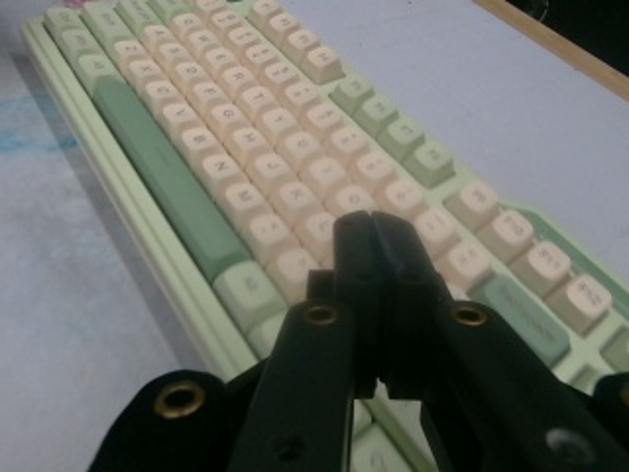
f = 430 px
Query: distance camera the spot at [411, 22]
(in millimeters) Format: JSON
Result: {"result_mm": 358}
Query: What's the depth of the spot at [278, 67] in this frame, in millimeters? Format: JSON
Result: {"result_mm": 220}
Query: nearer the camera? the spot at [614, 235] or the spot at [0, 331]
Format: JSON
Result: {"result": "spot at [0, 331]"}
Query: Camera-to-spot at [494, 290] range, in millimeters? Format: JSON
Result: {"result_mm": 154}
